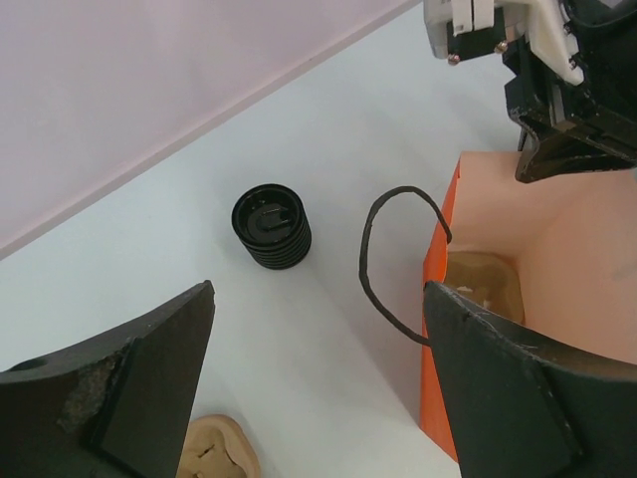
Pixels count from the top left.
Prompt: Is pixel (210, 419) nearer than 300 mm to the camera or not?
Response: no

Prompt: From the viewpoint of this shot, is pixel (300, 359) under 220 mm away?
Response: no

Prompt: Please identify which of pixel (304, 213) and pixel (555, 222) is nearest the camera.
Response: pixel (555, 222)

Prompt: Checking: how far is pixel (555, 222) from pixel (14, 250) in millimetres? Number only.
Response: 764

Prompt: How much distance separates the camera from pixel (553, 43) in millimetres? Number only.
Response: 174

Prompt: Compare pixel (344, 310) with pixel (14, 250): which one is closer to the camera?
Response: pixel (344, 310)

